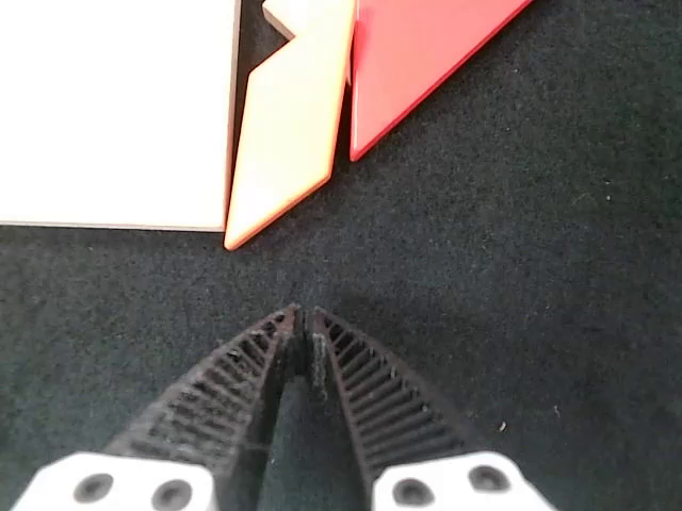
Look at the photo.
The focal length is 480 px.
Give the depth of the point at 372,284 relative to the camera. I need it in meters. 0.137 meters
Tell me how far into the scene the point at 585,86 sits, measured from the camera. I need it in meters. 0.144 meters
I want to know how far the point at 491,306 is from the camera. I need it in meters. 0.138 meters
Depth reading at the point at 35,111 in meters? 0.136 meters
